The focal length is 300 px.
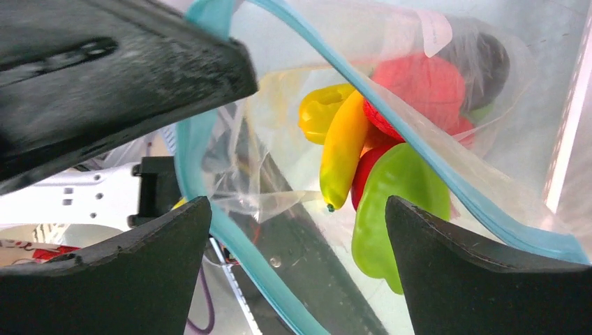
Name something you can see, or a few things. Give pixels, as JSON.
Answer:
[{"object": "zipper strip", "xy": [223, 237]}, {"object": "yellow banana", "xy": [342, 149]}, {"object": "dark ring", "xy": [486, 59]}]

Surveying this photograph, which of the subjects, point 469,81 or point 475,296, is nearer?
point 475,296

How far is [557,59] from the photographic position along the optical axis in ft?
0.83

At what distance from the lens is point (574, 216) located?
0.23 m

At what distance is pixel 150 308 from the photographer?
0.09 m

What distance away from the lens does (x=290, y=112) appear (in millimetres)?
385

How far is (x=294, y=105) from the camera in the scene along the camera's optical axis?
1.255ft

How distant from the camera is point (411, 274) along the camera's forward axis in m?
0.12

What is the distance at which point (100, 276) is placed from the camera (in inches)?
2.66

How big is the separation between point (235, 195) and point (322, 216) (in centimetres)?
10.4

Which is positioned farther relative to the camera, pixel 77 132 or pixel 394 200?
pixel 394 200

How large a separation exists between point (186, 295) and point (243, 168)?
0.29m

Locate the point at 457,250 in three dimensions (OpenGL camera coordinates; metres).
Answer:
(0.044, -0.023, -0.083)

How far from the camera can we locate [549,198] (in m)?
0.24

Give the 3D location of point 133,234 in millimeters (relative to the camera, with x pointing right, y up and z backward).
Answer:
(-53, -21, -96)

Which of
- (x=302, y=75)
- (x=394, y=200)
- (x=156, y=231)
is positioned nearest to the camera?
(x=156, y=231)

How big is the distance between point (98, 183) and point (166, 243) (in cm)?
21.8

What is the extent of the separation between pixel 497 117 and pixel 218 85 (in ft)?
0.91
